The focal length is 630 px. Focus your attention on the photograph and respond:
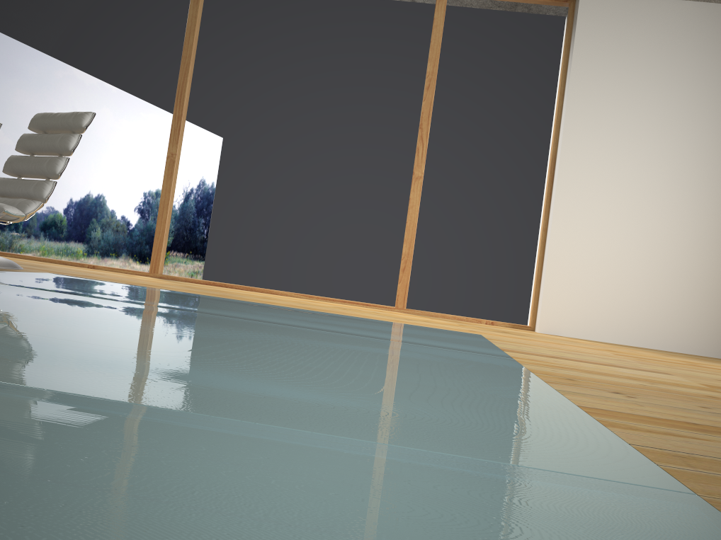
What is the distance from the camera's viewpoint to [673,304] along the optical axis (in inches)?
170

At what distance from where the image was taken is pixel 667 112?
434cm

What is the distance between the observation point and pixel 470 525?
58cm

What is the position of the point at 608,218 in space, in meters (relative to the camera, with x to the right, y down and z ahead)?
(1.72, -0.36, 4.36)

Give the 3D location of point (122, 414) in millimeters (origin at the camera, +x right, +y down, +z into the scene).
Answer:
(-297, 180, 789)

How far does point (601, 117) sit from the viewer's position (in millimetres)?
4378

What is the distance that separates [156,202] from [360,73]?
6.03 feet

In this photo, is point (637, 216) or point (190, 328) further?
point (637, 216)

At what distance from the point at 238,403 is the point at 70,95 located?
15.5ft

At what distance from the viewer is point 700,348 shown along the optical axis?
14.1 ft

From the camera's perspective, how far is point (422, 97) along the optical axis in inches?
183

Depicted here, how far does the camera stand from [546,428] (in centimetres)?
107

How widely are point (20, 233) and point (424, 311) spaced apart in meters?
3.19

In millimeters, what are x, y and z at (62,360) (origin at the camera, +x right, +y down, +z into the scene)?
(-509, 155, 1079)

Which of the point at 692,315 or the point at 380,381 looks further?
the point at 692,315

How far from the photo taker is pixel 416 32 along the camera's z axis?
4658 millimetres

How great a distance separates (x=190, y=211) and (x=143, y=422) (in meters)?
4.19

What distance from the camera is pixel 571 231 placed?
4377mm

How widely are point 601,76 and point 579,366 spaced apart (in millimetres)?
2852

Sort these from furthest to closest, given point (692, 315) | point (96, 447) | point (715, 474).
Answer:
point (692, 315) → point (715, 474) → point (96, 447)

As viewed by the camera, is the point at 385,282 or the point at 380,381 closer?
the point at 380,381

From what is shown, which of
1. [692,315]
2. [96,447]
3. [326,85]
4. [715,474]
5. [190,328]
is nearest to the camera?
[96,447]

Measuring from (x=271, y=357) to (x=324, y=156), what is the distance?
3.40 meters
